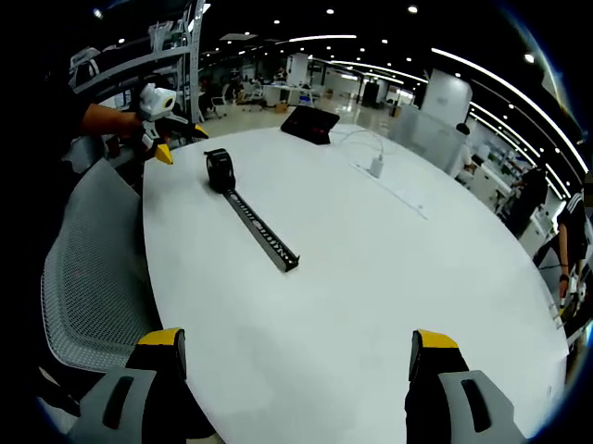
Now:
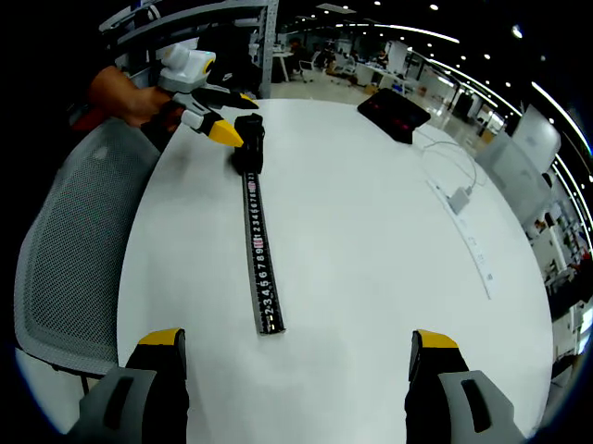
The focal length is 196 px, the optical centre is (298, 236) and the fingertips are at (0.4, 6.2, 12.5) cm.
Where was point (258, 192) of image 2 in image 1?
[241, 199]
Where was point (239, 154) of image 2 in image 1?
[214, 178]
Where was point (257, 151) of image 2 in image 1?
[229, 172]
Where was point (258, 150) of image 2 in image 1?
[231, 172]
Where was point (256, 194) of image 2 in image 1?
[240, 200]
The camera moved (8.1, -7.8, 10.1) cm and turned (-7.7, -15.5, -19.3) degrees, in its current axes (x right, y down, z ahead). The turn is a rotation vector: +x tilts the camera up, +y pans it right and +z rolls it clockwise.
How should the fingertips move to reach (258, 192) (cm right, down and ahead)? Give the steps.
In image 1: (241, 199)
Lens distortion: small
Corrected for the turn = (241, 199) rotated by (7.7, 15.5, 19.3) degrees = (313, 165)
Parallax in x = 313 - 258 = 55 px
Pixels from centre = 313 - 298 = 15 px
Depth = (focal length · move right - pixels from centre · move ahead) / parallax = (196 · 8.1 - 15 · 10.1) / 55 = (1587.6 - 151.5) / 55 = 1436.1 / 55 = 26.1 cm
Right of the camera = (x - centre x) · depth / focal length = (258 - 298) · 26.1 / 196 = -5.3 cm
Down from the camera = (y - centre y) · depth / focal length = (192 - 236) · 26.1 / 196 = -5.9 cm
Offset = (right, down, depth) - fingertips = (-5.3, -5.9, 26.1) - (0.4, 6.2, 12.5) = (-5.7, -12.1, 13.6) cm
Between the fingers? no
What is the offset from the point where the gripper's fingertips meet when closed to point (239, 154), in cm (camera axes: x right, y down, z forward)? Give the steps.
In image 1: (214, 178)
Lens distortion: small
Corrected for the turn = (214, 178) rotated by (7.7, 15.5, 19.3) degrees = (295, 137)
Parallax in x = 295 - 239 = 56 px
Pixels from centre = 295 - 298 = -3 px
Depth = (focal length · move right - pixels from centre · move ahead) / parallax = (196 · 8.1 - (-3) · 10.1) / 56 = (1587.6 - (-30.3)) / 56 = 1617.9 / 56 = 28.9 cm
Right of the camera ≈ -9.6 cm
Down from the camera ≈ -13.4 cm
Offset = (right, down, depth) - fingertips = (-9.6, -13.4, 28.9) - (0.4, 6.2, 12.5) = (-10.0, -19.6, 16.4) cm
Between the fingers? no
